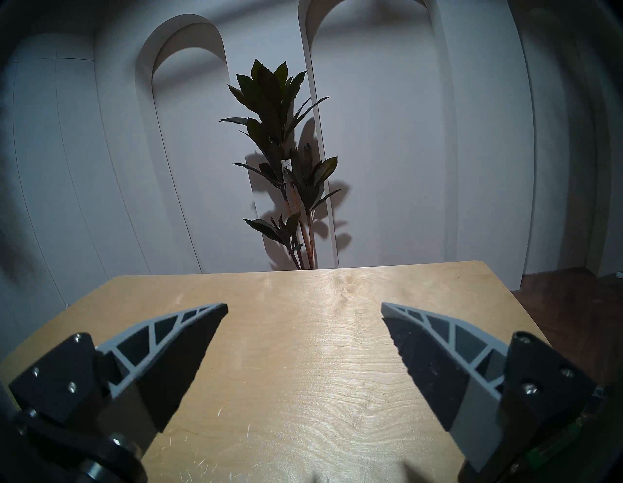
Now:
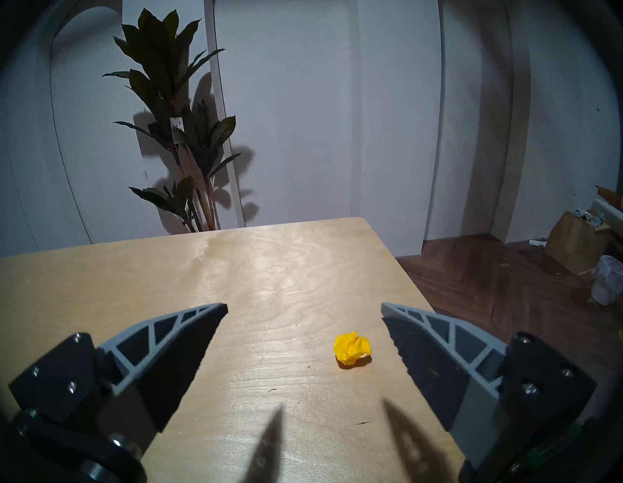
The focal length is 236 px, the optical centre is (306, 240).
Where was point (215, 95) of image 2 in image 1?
[318, 138]
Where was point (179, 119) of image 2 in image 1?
[288, 161]
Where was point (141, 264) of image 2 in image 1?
[292, 294]
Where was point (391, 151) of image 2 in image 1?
[489, 182]
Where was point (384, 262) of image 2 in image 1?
[511, 307]
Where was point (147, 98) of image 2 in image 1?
[260, 142]
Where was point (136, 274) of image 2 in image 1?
[292, 303]
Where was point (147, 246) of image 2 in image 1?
[290, 278]
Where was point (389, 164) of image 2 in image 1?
[486, 196]
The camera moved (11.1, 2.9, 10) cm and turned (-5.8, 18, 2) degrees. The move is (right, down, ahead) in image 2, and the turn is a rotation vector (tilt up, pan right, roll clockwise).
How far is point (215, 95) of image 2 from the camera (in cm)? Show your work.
Match in image 1: (318, 138)
Lens distortion: too large to triangulate
Estimated depth ≈ 122.3 cm
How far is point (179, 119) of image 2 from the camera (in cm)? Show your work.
Match in image 1: (288, 161)
Lens distortion: too large to triangulate
Estimated depth ≈ 108.7 cm
